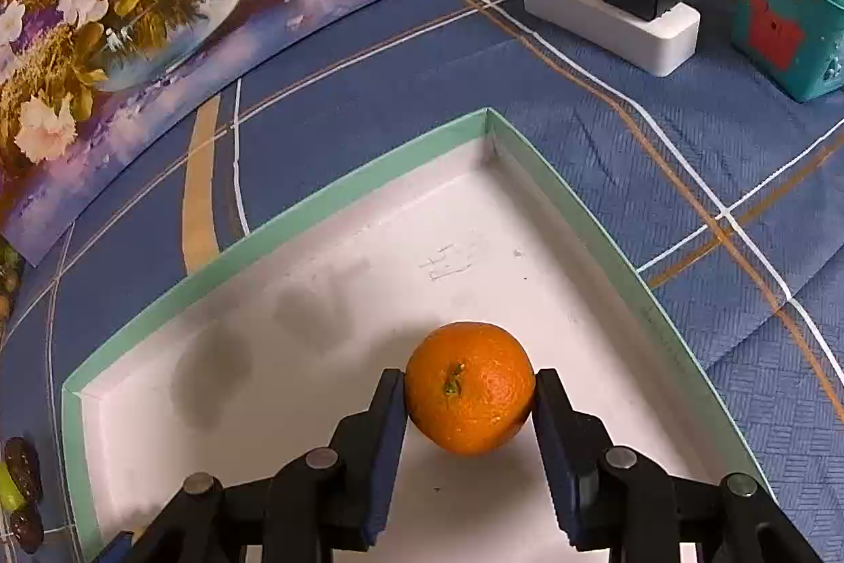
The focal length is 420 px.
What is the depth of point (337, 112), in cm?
22.8
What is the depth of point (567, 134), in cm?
18.4
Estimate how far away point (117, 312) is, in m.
0.203
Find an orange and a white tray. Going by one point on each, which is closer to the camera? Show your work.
Orange: at (469, 375), depth ≈ 10.5 cm
White tray: at (239, 372), depth ≈ 16.8 cm
Comparison: 10.5 < 16.8
Answer: orange
